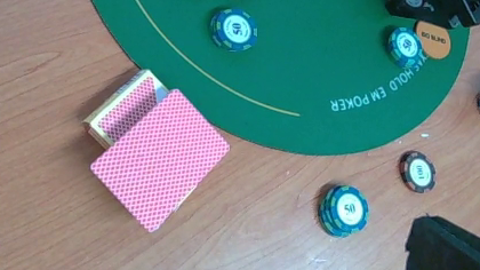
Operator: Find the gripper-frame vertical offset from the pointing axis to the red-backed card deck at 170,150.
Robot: 4.4 inches down
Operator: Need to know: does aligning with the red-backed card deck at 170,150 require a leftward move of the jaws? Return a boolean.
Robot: true
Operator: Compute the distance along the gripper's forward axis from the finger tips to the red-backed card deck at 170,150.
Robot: 8.2 inches
